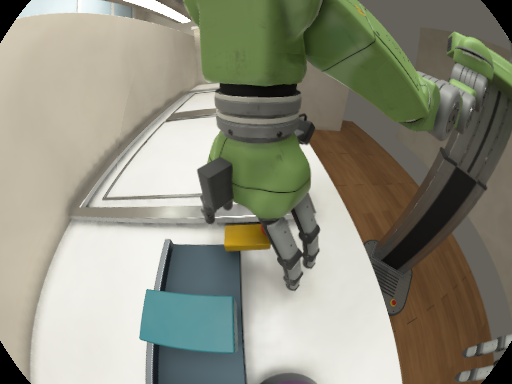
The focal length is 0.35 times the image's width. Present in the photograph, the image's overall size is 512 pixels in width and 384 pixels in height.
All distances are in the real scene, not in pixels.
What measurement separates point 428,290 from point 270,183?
5.980 ft

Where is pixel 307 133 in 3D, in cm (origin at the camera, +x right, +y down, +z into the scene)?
(5.5, -6.2, 17.7)

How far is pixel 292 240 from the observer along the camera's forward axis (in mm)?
147

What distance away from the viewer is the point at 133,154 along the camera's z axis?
1.614 feet

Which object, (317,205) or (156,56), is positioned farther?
(156,56)

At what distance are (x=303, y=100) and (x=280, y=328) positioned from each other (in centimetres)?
297.8

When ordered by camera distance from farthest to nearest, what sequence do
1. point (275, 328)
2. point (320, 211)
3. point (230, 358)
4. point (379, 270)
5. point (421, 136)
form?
point (421, 136) → point (379, 270) → point (320, 211) → point (275, 328) → point (230, 358)

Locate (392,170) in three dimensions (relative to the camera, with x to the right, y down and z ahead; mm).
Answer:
(2000, -315, 2069)

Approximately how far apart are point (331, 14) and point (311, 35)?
23 mm

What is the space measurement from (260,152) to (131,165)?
50.7 centimetres

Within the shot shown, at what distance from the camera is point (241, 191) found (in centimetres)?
12.4

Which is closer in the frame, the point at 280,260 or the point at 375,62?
the point at 375,62

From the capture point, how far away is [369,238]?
1289 millimetres

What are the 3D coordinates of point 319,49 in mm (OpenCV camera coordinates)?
(43, -97, 89)

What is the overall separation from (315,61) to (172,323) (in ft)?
0.793

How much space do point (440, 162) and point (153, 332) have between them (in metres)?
0.926

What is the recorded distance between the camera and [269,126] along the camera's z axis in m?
0.098

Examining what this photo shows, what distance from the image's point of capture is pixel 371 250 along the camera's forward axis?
3.097 ft

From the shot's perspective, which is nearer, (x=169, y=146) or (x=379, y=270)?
(x=169, y=146)

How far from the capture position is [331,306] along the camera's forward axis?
0.194 m

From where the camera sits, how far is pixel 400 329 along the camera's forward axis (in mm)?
682

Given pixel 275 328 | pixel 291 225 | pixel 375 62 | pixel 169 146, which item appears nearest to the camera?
pixel 375 62

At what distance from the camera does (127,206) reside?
324 mm
